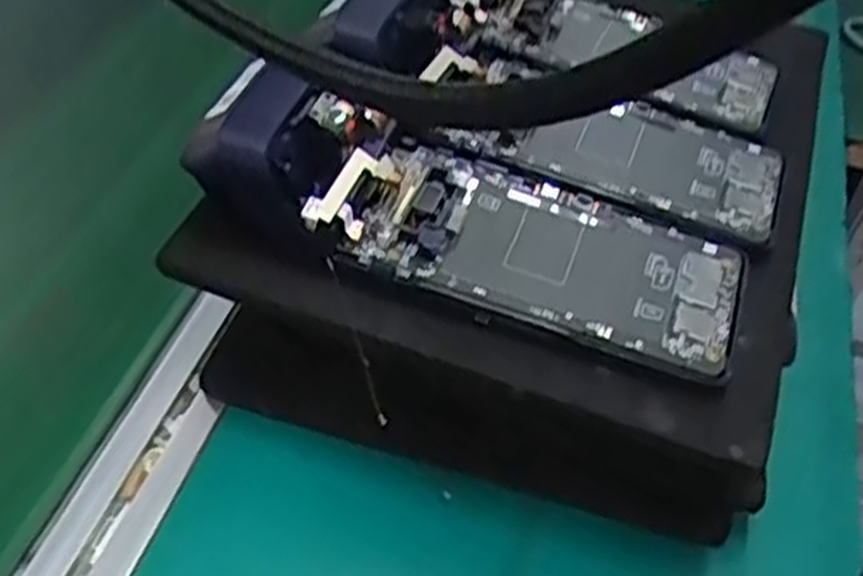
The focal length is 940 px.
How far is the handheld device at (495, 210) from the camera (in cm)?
38.6
